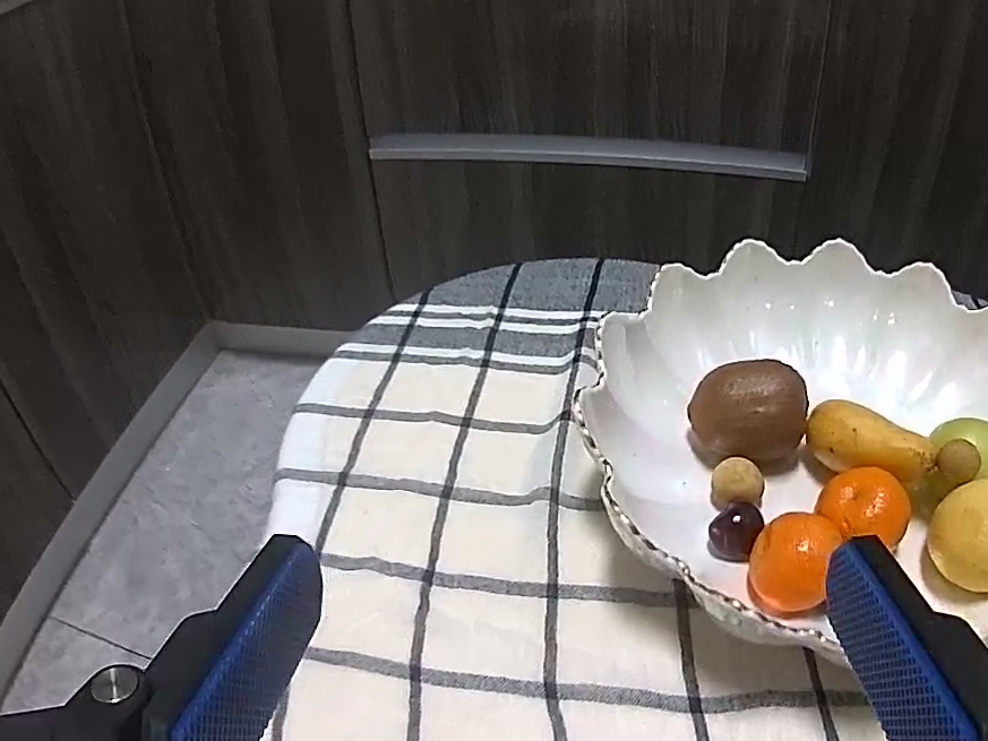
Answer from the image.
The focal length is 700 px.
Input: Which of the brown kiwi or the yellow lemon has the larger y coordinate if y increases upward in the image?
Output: the brown kiwi
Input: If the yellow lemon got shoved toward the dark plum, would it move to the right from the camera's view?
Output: no
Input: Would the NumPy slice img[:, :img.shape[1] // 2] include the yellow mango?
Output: no
